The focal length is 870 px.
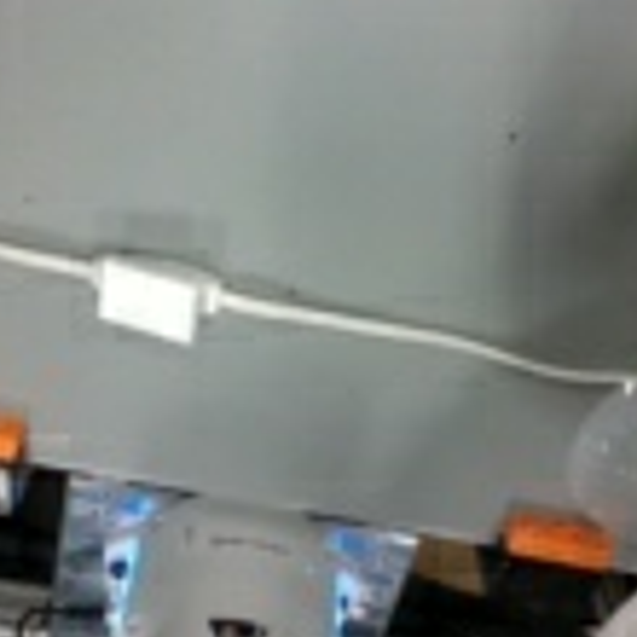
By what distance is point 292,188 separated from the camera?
393 mm

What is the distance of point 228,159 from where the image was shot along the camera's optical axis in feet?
1.275

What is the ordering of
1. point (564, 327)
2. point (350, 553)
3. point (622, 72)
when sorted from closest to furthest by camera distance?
point (622, 72) < point (564, 327) < point (350, 553)

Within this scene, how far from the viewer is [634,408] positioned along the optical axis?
43.3 centimetres

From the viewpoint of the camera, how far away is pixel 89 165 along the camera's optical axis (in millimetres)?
392

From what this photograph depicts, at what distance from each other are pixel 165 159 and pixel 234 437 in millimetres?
150

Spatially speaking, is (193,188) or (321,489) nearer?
(193,188)

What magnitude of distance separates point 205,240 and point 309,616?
0.919 ft

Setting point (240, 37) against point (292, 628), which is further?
point (292, 628)

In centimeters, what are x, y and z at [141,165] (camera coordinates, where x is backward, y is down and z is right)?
(-39.1, -6.7, -7.7)

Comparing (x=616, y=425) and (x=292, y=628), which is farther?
(x=292, y=628)

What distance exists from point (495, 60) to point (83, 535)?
0.443 metres

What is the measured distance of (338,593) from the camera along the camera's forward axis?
0.657 meters

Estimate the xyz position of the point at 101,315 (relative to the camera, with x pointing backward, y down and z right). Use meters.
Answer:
(-0.401, -0.001, -0.098)

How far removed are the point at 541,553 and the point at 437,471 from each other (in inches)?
2.98

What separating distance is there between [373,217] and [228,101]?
0.080 meters

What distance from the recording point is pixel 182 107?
37.9cm

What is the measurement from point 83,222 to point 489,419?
22.0 cm

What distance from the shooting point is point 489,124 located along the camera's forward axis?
376 mm

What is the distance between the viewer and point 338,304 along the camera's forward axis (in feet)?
1.374

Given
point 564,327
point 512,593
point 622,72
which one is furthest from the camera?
point 512,593

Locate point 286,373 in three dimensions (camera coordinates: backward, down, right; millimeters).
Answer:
(-439, 28, -16)

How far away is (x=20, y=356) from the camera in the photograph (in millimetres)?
438
